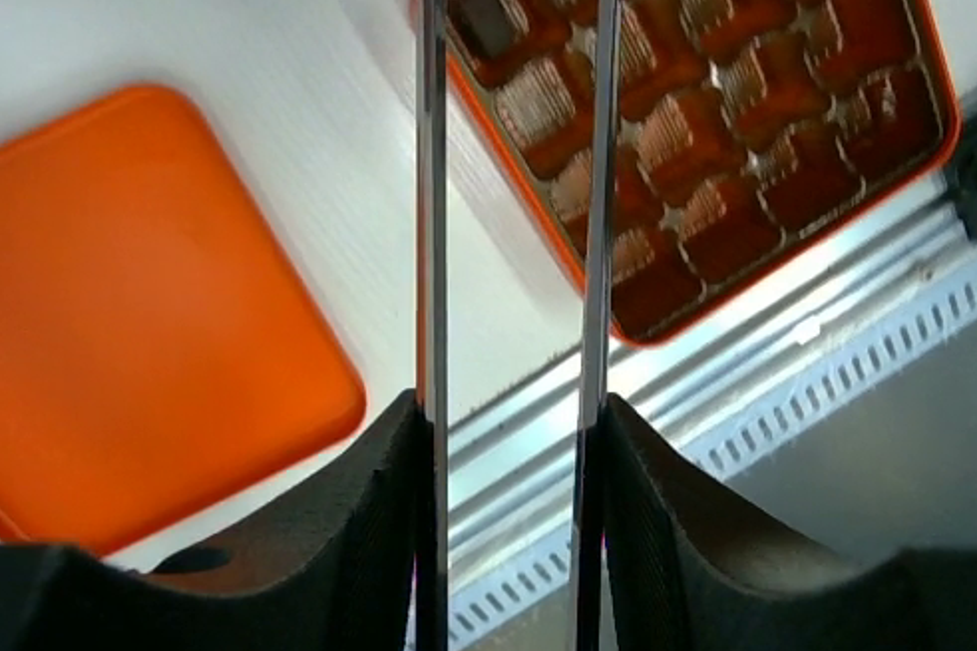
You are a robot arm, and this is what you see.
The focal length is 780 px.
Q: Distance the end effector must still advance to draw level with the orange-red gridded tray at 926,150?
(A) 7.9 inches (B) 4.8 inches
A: A
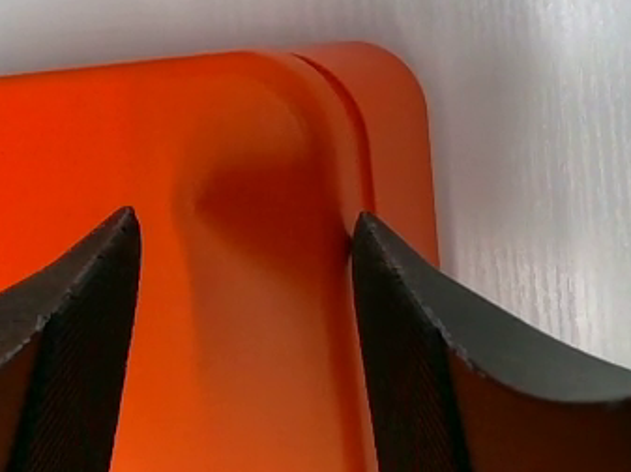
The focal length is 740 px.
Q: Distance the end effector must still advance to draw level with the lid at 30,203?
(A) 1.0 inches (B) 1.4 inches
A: A
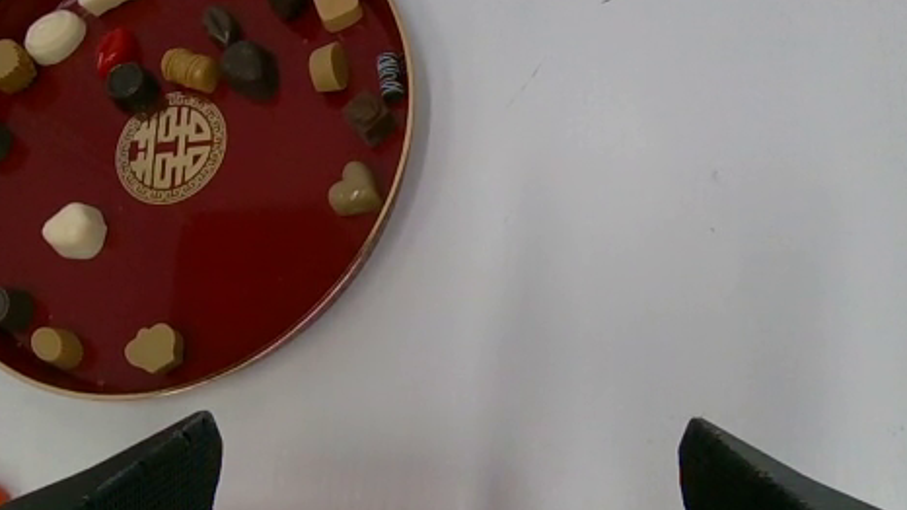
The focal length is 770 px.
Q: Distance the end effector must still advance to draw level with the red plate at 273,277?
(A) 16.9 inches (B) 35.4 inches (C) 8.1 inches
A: C
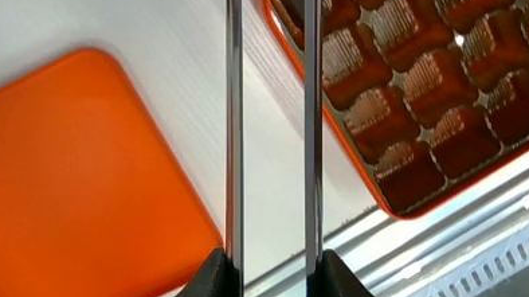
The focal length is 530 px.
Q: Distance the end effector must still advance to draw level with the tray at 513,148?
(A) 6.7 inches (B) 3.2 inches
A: A
